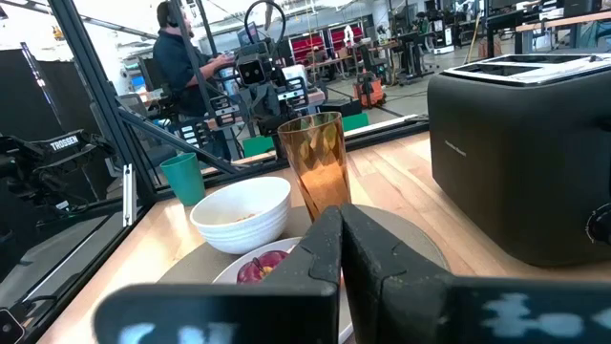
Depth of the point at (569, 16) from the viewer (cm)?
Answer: 315.6 cm
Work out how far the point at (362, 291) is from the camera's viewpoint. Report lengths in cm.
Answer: 7.6 cm
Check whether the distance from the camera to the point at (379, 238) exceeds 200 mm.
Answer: no
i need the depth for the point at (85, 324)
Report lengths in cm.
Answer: 38.5 cm
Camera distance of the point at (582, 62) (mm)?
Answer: 264 mm
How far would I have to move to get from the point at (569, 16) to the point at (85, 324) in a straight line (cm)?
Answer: 446.6 cm
